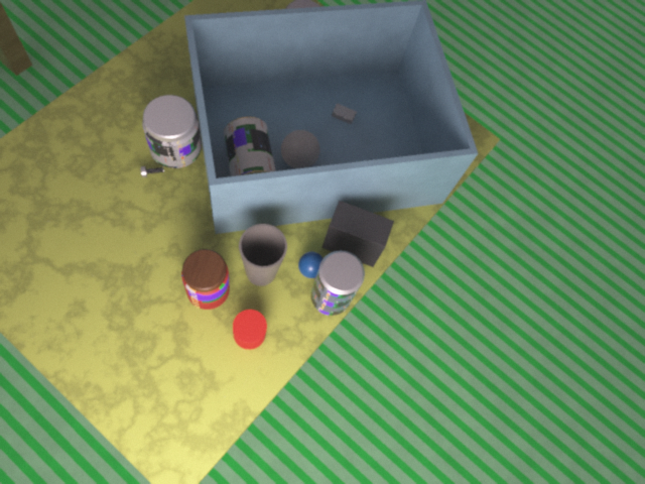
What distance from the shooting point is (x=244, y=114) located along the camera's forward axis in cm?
103.9

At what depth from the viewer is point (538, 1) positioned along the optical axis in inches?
96.42

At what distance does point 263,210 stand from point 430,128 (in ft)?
1.093

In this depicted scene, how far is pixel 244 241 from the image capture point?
846 millimetres

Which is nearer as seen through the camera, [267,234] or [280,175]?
[280,175]

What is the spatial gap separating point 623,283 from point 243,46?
1616 mm

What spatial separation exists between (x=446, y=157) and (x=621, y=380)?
4.529ft

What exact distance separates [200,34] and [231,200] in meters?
0.291

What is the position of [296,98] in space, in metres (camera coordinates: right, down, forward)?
(-0.047, -0.265, 1.067)

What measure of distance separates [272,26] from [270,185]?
0.968ft

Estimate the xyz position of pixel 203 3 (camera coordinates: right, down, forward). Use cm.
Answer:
(-23.3, -46.5, 112.7)

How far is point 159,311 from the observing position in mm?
889

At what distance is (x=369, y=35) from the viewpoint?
101.3 centimetres

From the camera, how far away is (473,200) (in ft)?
6.687

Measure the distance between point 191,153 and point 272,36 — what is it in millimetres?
238

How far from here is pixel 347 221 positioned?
884 millimetres

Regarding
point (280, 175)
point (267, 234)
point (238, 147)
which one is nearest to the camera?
point (280, 175)

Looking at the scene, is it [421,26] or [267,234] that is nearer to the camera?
[267,234]

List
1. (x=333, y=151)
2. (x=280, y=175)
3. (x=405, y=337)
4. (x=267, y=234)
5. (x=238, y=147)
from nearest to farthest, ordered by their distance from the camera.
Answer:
(x=280, y=175), (x=267, y=234), (x=238, y=147), (x=333, y=151), (x=405, y=337)

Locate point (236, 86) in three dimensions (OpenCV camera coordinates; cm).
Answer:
(-15.8, -28.6, 106.0)

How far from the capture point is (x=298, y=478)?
1.623 m

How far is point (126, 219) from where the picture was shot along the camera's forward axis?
93.9 centimetres

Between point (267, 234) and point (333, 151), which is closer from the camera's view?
point (267, 234)
